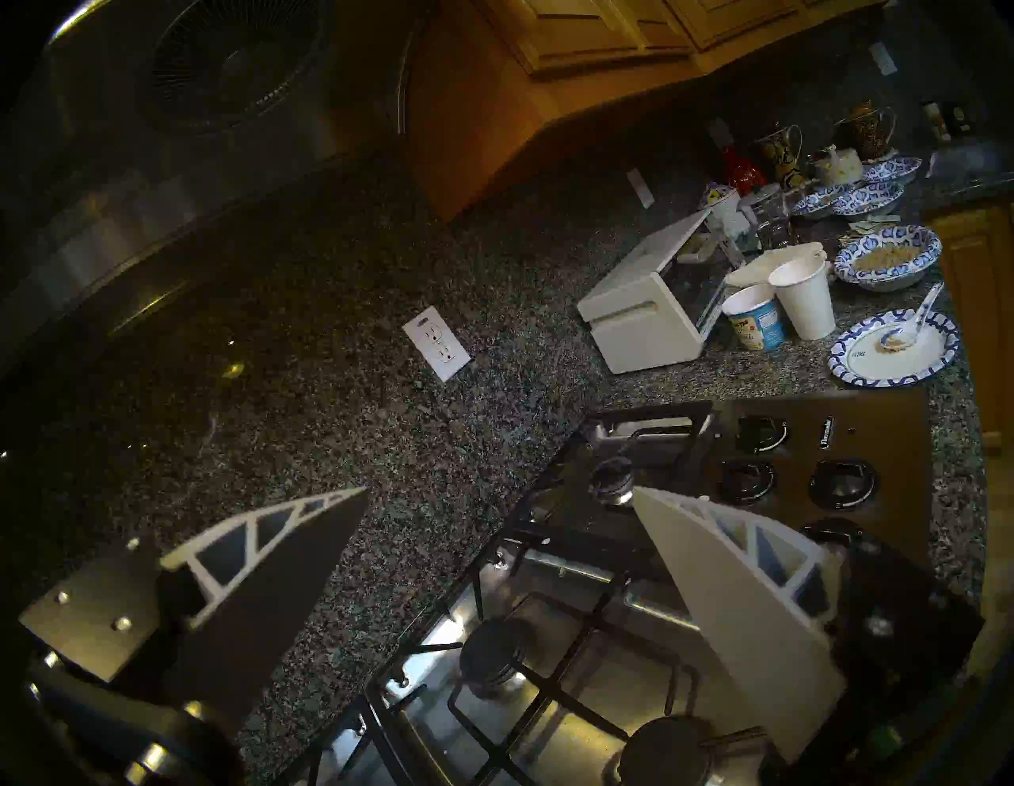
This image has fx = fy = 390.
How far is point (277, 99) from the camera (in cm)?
37.9
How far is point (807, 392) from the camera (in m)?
0.461
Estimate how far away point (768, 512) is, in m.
0.356
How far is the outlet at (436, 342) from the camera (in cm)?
63.7
